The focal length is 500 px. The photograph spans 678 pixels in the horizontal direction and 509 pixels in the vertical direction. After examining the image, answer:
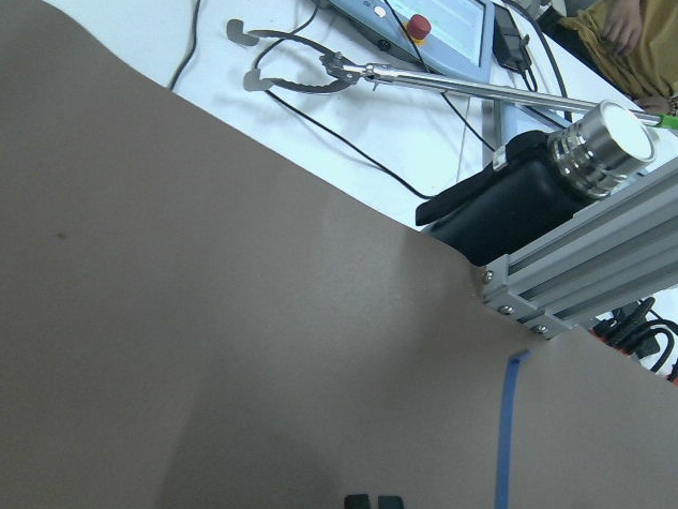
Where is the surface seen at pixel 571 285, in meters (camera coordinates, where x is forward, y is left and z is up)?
(0.311, -0.145, -0.019)

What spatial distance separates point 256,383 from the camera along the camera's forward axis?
0.248 m

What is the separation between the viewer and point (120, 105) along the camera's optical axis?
0.283 m

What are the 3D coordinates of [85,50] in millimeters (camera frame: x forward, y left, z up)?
(286, 146, 117)

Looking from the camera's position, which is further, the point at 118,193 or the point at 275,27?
the point at 275,27

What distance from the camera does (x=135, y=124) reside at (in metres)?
0.282

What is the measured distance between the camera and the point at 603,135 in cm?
29.9

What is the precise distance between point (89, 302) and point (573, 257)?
26.2 cm

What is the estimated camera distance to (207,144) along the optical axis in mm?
300

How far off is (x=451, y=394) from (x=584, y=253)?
114 mm

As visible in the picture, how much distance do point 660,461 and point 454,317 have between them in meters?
0.203

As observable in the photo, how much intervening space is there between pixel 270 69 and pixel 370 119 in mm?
120

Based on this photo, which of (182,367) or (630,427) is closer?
(182,367)

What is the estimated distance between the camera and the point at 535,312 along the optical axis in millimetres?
345

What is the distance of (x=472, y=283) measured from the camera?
1.161 feet

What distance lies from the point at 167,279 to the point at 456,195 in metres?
0.226

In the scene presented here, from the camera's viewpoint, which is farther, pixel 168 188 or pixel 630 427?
pixel 630 427

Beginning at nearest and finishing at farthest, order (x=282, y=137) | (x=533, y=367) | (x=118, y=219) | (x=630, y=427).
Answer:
(x=118, y=219)
(x=533, y=367)
(x=630, y=427)
(x=282, y=137)

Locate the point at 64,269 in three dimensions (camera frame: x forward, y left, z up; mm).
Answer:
(229, 126, -7)

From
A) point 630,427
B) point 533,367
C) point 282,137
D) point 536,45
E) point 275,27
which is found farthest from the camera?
point 536,45

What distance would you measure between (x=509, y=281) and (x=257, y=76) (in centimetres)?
29.0

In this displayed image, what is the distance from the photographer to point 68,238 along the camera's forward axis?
0.776 feet

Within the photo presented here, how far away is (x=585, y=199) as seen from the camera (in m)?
0.320
